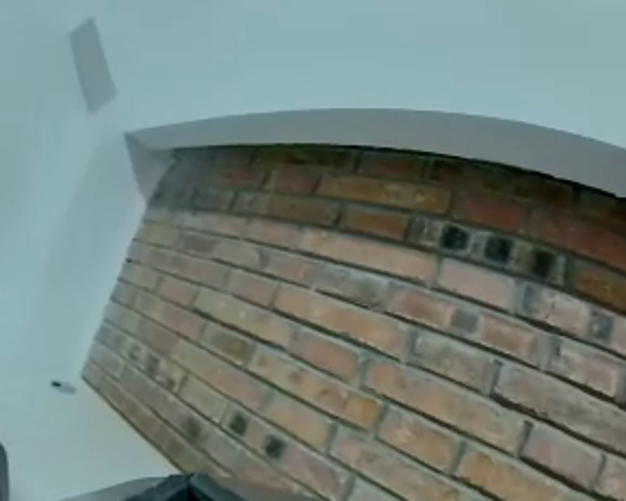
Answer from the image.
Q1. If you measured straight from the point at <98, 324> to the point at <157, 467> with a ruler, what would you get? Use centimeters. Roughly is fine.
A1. 41 centimeters

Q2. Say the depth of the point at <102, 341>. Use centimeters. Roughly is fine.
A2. 68 centimeters

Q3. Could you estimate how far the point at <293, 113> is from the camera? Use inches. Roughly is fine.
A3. 20 inches

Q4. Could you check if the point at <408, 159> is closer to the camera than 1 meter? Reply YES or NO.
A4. YES

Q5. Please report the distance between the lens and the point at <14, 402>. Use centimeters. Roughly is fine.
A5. 39 centimeters

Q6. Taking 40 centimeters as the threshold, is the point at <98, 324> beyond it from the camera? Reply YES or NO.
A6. YES

